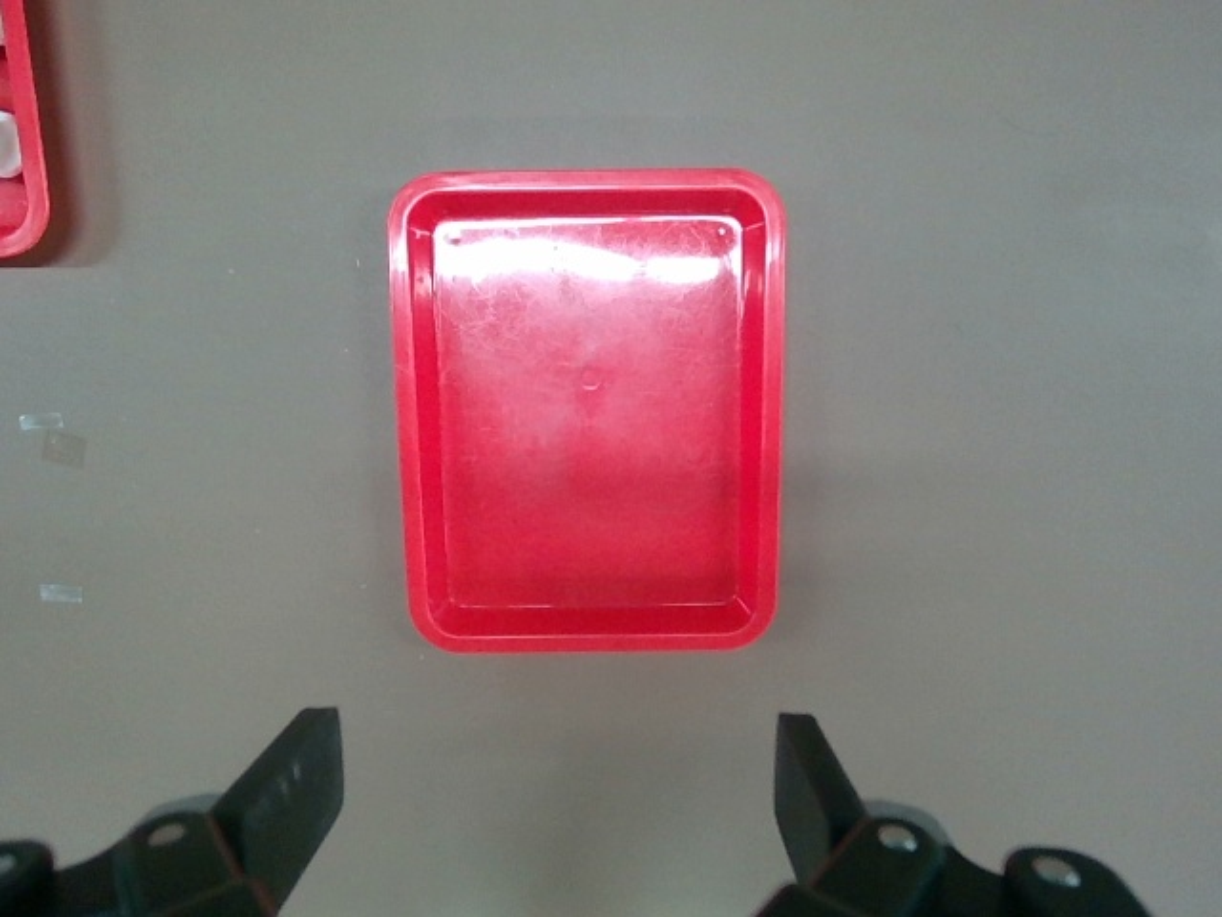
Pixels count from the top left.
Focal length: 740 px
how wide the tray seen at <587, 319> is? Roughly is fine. About 26cm, judging by the image.
